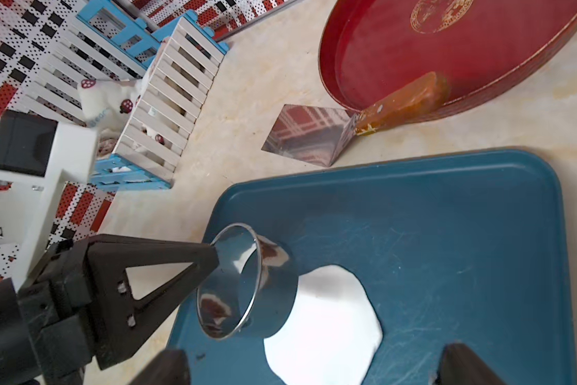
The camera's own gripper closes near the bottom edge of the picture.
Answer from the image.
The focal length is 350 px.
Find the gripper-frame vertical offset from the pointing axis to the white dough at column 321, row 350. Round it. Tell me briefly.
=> Go 0.16 m down.
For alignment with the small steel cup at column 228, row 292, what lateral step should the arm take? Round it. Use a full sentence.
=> The lateral offset of the small steel cup at column 228, row 292 from the gripper fingertips is 0.06 m left.
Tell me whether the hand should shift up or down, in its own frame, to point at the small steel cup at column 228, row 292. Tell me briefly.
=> The gripper should go down.
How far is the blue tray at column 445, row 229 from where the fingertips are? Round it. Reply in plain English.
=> Distance from the fingertips to the blue tray at column 445, row 229: 0.21 m.
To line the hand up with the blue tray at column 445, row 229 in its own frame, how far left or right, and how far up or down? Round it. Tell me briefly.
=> Shift 0.11 m right and 0.07 m down.
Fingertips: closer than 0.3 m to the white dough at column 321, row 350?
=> yep
